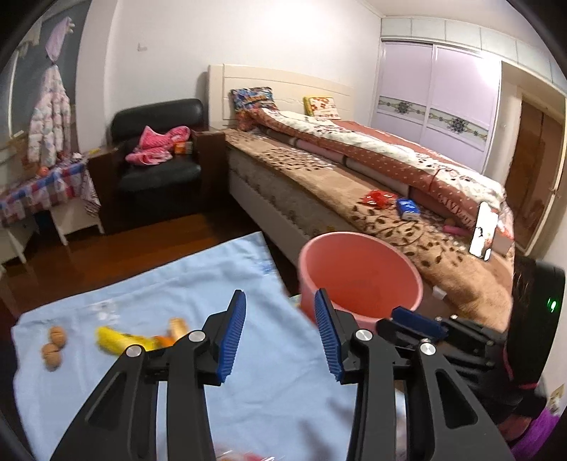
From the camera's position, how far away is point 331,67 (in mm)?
1910

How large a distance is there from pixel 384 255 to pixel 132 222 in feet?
4.710

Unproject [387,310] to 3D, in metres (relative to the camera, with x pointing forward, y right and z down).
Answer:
(0.414, 0.227, 0.148)

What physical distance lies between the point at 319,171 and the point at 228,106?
1.354 m

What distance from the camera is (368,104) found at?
8.126 ft

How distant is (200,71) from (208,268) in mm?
1958

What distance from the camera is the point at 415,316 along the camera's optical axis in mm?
170

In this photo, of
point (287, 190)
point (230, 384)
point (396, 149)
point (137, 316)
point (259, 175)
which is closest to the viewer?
point (230, 384)

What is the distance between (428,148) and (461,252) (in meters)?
2.475

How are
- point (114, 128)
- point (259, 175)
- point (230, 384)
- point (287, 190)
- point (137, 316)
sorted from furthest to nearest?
point (114, 128) > point (259, 175) > point (287, 190) > point (137, 316) > point (230, 384)

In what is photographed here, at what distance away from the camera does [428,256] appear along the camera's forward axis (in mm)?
436

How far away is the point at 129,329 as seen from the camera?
0.243 m

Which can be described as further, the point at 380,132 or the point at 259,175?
the point at 380,132

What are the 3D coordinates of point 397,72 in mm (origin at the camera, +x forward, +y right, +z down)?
(2011, 1590, -2321)

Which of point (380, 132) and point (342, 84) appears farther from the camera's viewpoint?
point (342, 84)

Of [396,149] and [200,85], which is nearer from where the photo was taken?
[396,149]

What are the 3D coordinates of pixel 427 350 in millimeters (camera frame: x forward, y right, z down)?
(62, 56, 42)

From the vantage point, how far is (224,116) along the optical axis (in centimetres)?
164.8

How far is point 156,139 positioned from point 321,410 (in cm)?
170.0

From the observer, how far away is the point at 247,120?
1.514 metres

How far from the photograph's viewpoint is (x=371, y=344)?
71mm

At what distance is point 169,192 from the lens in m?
1.228

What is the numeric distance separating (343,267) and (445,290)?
250mm
